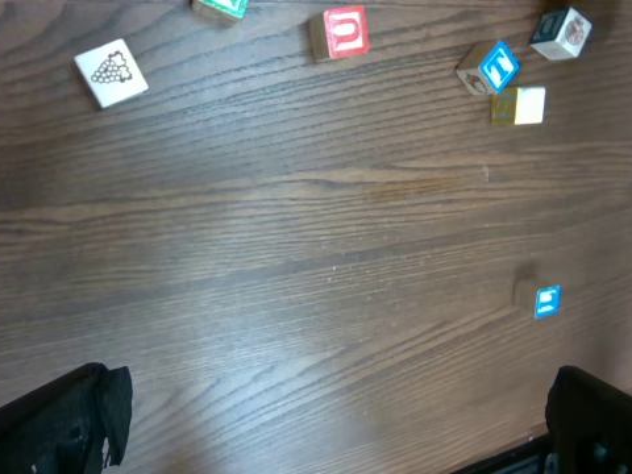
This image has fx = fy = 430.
pixel (494, 440) z-depth (inches) ... 20.1
closest between pixel (506, 321) and pixel (581, 38) ... pixel (581, 38)
pixel (115, 317) depth (inches) ... 12.5
deeper object, pixel (541, 181) vs pixel (490, 69) ... pixel (541, 181)
pixel (354, 396) range from camera (inches) ... 16.4
real distance pixel (494, 440) to pixel (581, 38) (inches) ... 17.4
